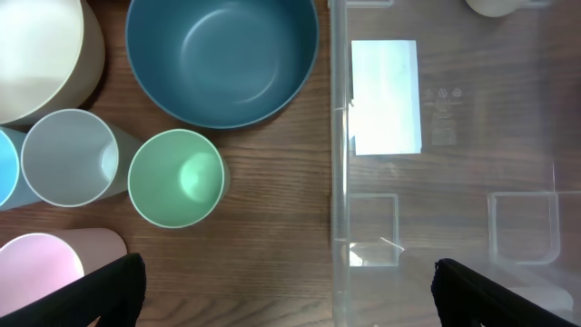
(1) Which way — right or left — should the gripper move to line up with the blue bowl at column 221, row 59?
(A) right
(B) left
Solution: B
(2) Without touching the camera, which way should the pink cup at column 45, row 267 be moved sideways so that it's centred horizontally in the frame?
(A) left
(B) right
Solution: B
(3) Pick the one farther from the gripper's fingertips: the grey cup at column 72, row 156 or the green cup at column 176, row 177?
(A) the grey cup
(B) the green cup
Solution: A
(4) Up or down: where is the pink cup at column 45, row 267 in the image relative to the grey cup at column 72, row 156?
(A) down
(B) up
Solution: A
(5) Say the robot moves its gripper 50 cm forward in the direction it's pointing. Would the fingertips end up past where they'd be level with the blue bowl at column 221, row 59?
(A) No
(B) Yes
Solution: B
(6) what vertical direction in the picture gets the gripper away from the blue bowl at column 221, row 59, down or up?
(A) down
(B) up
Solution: A
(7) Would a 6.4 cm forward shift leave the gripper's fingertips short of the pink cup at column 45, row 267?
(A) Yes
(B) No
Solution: A
